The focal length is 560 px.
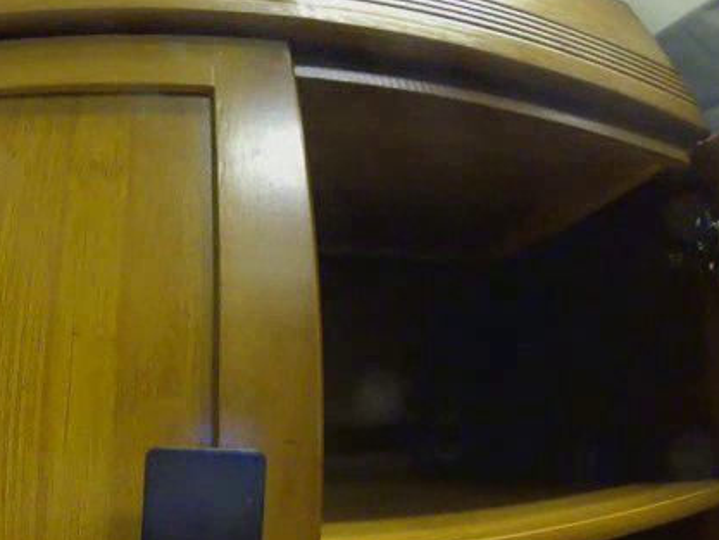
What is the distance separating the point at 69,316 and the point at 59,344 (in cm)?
1.0

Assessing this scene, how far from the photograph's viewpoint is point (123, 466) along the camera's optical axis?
5.48 inches

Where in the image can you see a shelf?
(523,527)

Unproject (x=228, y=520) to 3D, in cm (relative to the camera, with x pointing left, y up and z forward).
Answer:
(2.7, -6.6, 11.4)

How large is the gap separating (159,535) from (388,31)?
0.231 m

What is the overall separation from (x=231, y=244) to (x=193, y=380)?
5.0cm

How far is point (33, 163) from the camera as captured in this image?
0.159m

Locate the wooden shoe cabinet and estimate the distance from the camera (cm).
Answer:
(23, 275), 14.7 cm

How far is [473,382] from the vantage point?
58.5 cm

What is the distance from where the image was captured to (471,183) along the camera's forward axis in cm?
35.3

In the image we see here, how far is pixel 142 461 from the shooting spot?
142mm

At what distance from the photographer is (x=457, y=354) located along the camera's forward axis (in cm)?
59.5

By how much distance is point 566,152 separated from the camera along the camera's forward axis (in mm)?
300

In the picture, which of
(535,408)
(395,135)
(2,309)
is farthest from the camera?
(535,408)

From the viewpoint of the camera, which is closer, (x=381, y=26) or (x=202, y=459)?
(x=202, y=459)

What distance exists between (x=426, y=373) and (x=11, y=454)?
0.488m

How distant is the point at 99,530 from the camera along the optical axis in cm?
13.0

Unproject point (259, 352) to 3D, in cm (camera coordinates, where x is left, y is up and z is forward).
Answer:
(3.0, -2.8, 16.2)

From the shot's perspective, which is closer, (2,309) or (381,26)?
(2,309)
